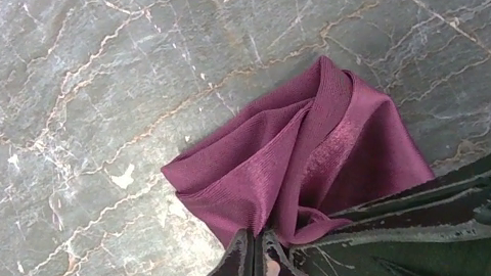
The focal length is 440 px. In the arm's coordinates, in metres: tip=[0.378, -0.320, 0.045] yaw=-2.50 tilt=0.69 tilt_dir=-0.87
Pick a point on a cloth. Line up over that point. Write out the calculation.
Cloth: at (315, 152)
Going straight down, the gripper lands at: (259, 215)
Error right in the image: about 0.021 m
Error up in the image: about 0.028 m
Image right, in the arm's axes = (cos(yaw), sin(yaw)) = (cos(-2.50), sin(-2.50)) = (-0.801, -0.598)
Image up, in the arm's axes = (-sin(yaw), cos(yaw)) = (0.598, -0.801)
Move = error right * image right + error up * image up = 0.021 * (-0.801, -0.598) + 0.028 * (0.598, -0.801) = (0.000, -0.035) m
Goal = tip + move = (0.378, -0.320) + (0.000, -0.035) = (0.378, -0.355) m
Length of the move = sqrt(0.000^2 + (-0.035)^2) = 0.035 m
Already lined up (within 0.02 m)? 0.035 >= 0.02, so no
